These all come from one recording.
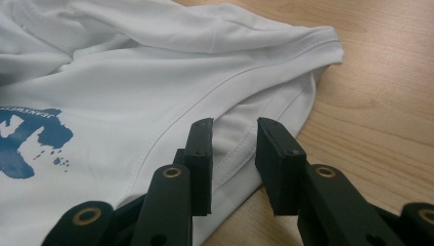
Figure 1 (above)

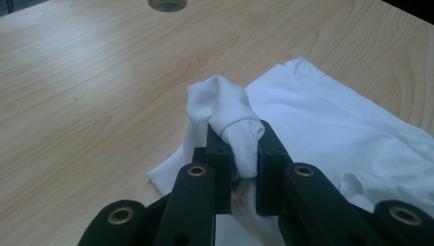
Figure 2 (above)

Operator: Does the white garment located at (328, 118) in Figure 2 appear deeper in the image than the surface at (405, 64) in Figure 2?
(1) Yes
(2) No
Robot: 2
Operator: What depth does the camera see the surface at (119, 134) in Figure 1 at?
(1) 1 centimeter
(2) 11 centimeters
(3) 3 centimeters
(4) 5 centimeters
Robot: 2
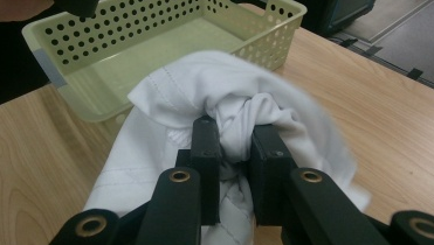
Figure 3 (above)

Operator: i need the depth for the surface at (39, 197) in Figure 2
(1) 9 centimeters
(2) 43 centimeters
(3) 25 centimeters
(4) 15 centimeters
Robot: 4
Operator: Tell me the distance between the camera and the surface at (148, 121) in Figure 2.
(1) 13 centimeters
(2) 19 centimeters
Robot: 2
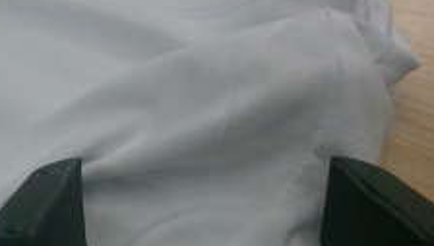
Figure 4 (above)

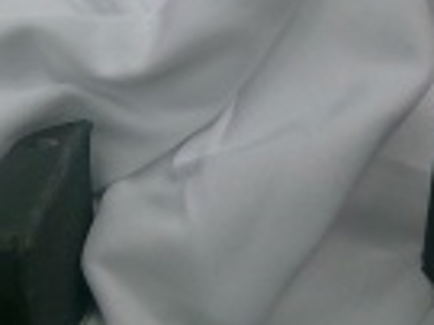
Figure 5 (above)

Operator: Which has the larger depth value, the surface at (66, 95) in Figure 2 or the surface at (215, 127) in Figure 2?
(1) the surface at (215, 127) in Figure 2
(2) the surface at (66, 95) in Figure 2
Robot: 2
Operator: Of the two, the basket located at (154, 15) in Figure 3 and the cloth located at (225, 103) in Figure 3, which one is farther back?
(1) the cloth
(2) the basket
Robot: 2
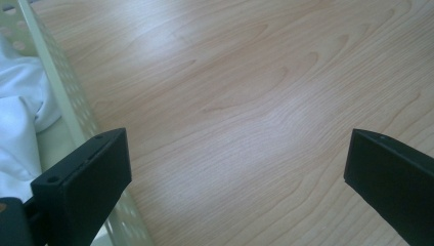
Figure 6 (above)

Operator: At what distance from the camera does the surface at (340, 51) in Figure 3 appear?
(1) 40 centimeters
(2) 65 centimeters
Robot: 1
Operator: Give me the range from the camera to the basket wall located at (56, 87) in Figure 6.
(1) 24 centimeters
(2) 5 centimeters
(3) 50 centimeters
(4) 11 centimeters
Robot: 4
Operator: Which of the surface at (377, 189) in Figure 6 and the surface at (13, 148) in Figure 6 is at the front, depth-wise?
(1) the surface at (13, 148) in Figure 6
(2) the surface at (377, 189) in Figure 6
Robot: 2
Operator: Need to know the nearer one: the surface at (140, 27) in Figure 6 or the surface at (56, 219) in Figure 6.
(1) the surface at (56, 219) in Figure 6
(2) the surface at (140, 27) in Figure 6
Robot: 1
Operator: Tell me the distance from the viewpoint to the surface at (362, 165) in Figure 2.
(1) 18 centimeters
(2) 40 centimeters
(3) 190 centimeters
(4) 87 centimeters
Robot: 1
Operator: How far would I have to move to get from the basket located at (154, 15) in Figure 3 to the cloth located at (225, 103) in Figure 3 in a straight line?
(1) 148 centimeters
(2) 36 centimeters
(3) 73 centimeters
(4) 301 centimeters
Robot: 2
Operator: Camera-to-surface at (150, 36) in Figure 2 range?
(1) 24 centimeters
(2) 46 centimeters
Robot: 1
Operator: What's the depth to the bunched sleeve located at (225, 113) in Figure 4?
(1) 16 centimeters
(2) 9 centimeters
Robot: 2
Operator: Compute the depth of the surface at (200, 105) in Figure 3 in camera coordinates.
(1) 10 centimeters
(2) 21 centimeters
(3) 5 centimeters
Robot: 1
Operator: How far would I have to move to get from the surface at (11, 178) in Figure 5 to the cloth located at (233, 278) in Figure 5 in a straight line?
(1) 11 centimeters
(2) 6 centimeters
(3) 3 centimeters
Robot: 3
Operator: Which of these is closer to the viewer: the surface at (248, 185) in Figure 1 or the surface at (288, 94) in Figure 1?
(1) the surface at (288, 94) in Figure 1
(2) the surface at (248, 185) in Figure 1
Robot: 2
